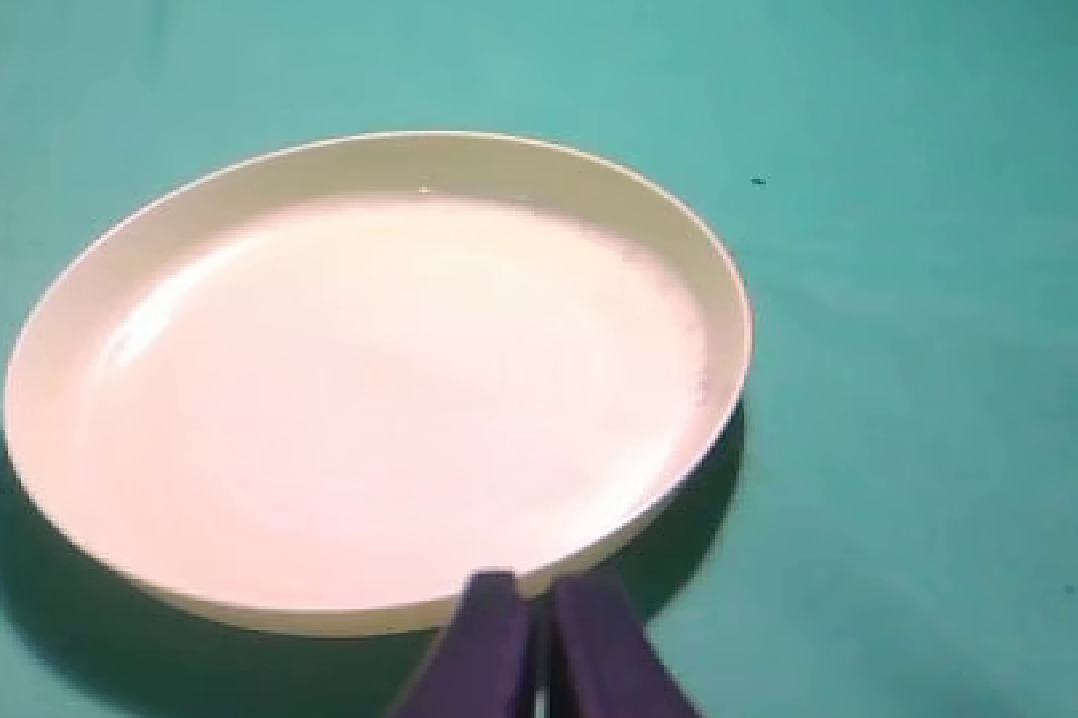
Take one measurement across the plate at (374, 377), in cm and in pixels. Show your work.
Physical size ≈ 18.2 cm
Edge pixels: (3, 434), (754, 334)
Apparent size = √((754 - 3)² + (434 - 334)²) = 758 px
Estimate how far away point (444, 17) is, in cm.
52.0
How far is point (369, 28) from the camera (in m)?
0.517
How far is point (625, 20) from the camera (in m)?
0.511
